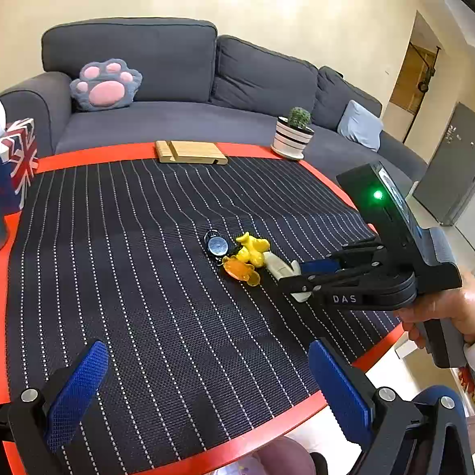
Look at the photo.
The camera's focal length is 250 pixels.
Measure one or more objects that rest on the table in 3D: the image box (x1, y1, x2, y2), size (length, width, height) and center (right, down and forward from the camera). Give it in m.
1. black round keychain: [203, 230, 230, 265], [0.034, 0.024, 0.015], [-0.025, 0.012, 0.271] m

